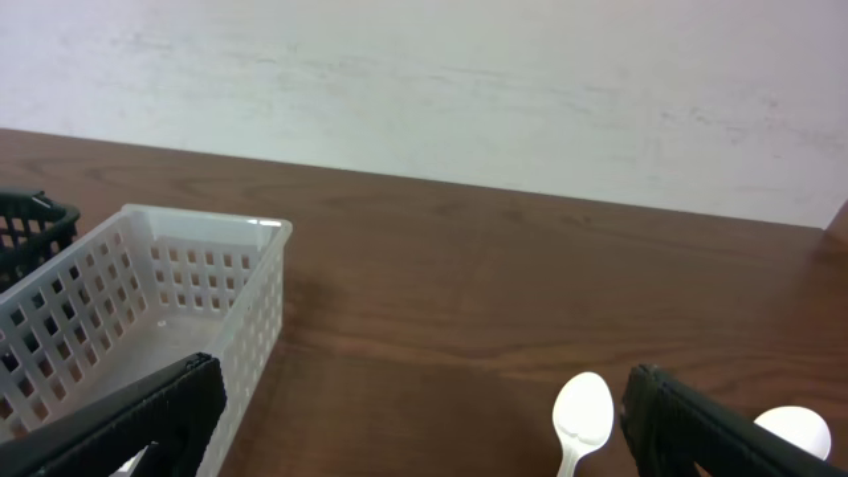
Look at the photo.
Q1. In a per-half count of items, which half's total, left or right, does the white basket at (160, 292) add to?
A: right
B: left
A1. B

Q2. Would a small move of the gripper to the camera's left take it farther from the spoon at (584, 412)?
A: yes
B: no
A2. A

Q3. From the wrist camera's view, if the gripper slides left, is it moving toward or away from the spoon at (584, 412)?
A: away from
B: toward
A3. A

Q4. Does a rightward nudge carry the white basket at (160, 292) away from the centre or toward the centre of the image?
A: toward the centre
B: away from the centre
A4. A

